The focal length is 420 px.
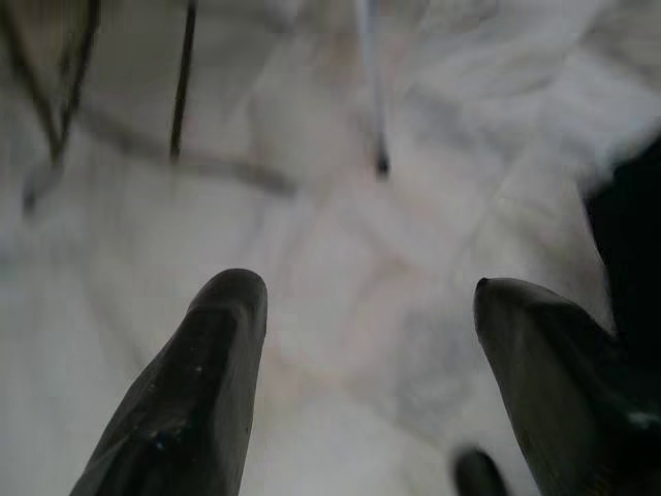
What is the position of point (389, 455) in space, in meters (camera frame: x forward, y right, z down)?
(0.654, 0.080, 0.323)

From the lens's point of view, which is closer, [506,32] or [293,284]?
[293,284]

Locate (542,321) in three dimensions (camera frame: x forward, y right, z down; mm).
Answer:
(73, 35, 13)

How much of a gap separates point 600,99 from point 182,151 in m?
0.885

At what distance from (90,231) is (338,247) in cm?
54.1

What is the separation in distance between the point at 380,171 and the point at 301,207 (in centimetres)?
17.6

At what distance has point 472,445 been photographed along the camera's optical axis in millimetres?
642

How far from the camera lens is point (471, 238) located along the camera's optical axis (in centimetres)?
79.1

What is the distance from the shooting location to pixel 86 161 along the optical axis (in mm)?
963

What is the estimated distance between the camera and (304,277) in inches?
31.31

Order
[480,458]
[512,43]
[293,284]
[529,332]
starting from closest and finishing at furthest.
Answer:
[529,332] → [480,458] → [293,284] → [512,43]

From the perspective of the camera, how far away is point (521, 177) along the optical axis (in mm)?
823

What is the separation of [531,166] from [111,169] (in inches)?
35.50

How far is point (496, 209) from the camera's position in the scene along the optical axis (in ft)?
2.649

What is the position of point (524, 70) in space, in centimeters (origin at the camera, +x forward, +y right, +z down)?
(89.1, 39.4, -37.6)

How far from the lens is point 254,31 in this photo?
1.040 metres

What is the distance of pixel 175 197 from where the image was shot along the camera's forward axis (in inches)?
35.15

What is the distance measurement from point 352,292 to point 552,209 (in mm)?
411

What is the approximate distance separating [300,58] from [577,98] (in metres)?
0.608

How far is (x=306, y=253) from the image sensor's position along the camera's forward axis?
0.814m

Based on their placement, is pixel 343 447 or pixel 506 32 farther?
pixel 506 32

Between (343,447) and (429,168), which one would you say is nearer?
(343,447)

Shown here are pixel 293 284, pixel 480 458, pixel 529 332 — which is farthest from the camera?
pixel 293 284
